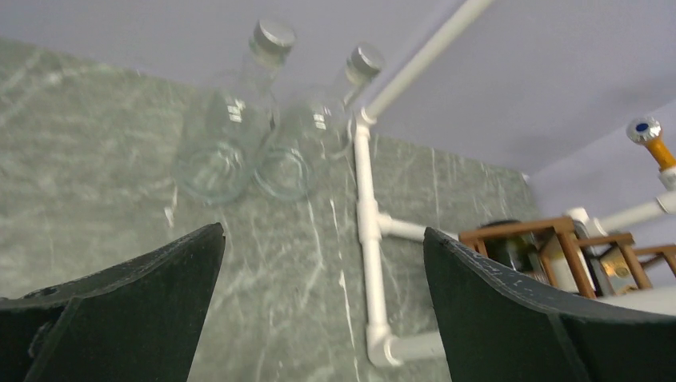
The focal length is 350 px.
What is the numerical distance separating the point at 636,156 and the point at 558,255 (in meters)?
0.531

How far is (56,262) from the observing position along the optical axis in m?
0.328

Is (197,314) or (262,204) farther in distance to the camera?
(262,204)

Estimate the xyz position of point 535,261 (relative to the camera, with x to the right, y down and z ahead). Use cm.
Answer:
(23.9, 8.6, 41.5)

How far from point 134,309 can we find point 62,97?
445mm

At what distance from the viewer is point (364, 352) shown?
1.465 feet

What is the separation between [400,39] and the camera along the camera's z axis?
0.502 meters

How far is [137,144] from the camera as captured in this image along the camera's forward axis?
0.423 metres

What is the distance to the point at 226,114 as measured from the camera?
33.7 cm

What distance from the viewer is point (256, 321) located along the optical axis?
397 mm

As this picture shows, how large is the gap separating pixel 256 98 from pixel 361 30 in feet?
0.747

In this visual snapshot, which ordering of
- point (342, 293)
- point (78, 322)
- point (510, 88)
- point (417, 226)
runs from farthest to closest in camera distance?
1. point (510, 88)
2. point (417, 226)
3. point (342, 293)
4. point (78, 322)

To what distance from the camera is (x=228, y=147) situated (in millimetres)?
373

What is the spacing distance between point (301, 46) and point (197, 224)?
10.99 inches

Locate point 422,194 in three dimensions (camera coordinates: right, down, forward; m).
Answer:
(0.161, 0.007, 0.658)

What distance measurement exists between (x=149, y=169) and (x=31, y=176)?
0.109 metres

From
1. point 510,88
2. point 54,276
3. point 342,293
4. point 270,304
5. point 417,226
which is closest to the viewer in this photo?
point 54,276

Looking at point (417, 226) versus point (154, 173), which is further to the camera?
point (417, 226)

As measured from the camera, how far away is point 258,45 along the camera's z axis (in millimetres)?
274

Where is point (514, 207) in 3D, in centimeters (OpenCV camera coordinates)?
(41.6, 3.9, 80.9)

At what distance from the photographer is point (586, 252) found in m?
0.485

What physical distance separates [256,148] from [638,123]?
565mm

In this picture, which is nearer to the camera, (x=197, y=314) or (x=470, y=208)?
(x=197, y=314)
